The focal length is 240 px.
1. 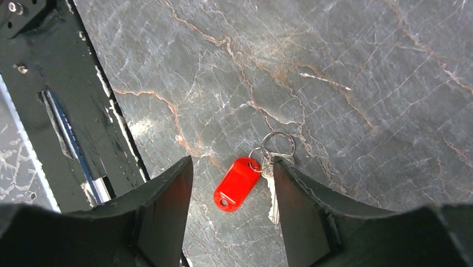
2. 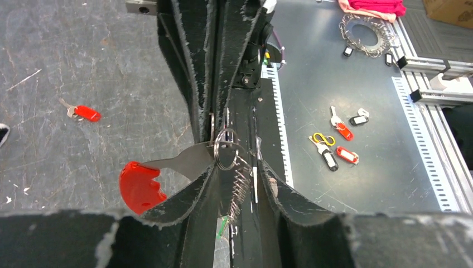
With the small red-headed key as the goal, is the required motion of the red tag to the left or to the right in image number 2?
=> right
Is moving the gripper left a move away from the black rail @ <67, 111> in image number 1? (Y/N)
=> N
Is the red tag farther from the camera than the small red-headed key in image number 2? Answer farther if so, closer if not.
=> closer
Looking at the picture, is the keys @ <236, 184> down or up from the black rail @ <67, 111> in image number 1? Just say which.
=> down
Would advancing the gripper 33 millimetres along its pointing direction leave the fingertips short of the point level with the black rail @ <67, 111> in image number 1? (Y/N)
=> Y
